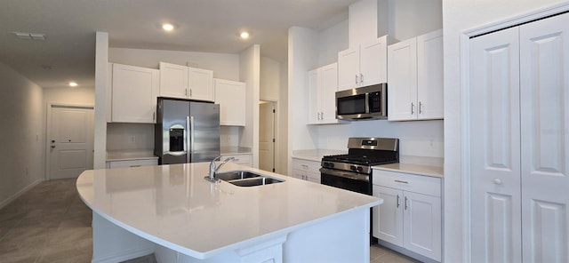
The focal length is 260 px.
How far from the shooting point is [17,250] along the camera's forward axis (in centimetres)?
264

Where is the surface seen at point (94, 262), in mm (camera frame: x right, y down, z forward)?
(-1611, 1113, 2213)

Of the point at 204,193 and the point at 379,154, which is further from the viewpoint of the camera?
the point at 379,154

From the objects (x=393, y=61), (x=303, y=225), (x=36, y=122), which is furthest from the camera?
(x=36, y=122)

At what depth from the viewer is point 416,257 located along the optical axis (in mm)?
2355

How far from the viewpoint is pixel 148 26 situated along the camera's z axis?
3.37m

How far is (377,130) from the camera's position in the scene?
321 centimetres

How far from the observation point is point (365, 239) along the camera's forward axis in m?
1.40

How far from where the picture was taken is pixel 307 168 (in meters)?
3.46

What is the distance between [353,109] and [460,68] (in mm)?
1336

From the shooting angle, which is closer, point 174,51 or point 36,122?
point 174,51

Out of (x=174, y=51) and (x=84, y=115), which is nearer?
(x=174, y=51)

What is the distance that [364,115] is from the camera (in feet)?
9.72

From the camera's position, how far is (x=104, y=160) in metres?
3.34

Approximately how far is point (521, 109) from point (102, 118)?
4.23 metres

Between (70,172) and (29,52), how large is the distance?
3932 millimetres

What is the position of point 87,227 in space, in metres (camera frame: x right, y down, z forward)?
(-2.42, 1.19, 3.21)

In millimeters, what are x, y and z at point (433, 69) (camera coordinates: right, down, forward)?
(1379, -572, 2414)

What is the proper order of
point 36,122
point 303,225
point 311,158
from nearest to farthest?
point 303,225, point 311,158, point 36,122

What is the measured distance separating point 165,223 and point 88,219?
3433 millimetres

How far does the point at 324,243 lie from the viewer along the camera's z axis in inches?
49.7

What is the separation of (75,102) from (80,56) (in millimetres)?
3101

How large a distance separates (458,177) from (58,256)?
3.57 metres
